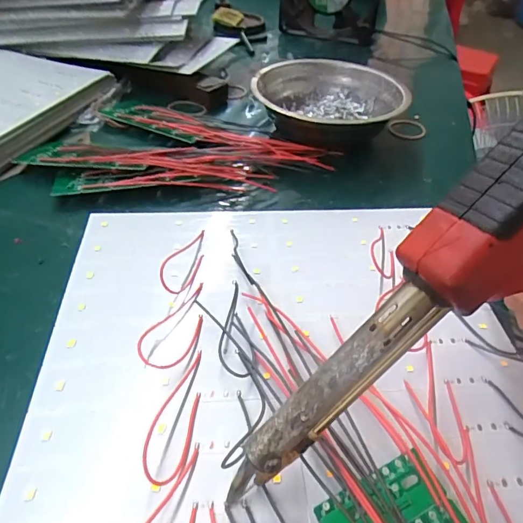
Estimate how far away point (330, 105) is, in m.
0.343
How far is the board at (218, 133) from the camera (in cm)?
35.3
